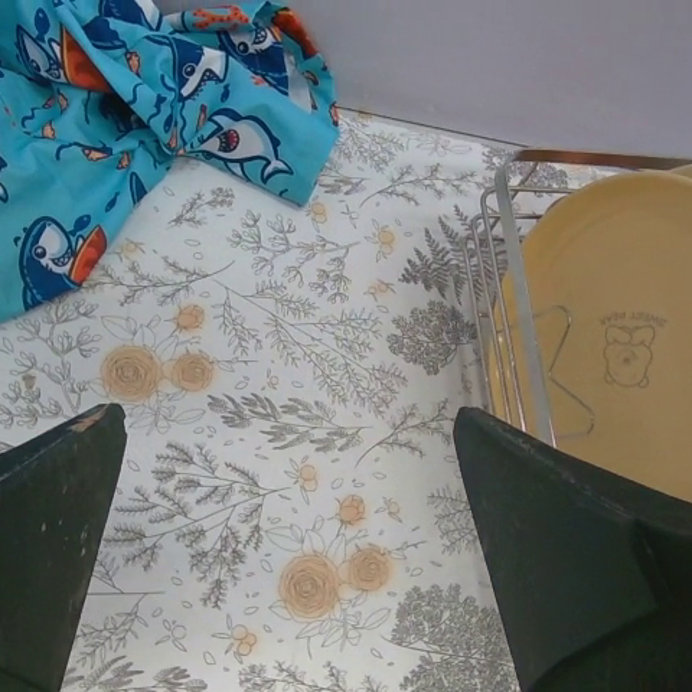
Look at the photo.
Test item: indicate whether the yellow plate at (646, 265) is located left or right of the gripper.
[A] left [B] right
[B] right
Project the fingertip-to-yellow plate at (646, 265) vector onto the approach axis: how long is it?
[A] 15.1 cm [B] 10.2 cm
[A] 15.1 cm
